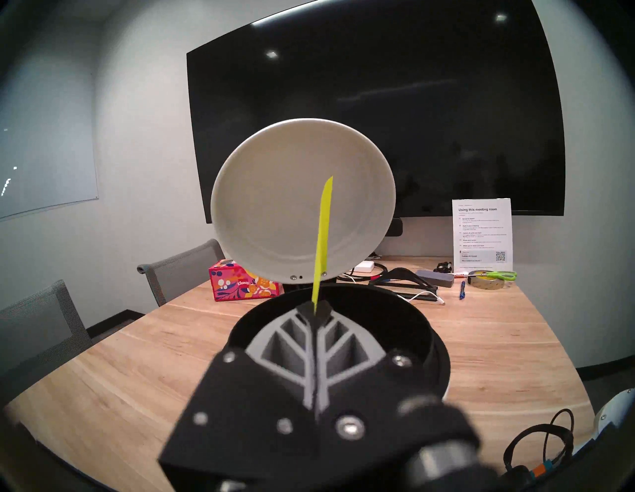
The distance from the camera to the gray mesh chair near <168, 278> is 89 centimeters.
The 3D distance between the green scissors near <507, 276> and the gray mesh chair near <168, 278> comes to 121 centimeters.
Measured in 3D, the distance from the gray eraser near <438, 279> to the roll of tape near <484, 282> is 14 centimeters.
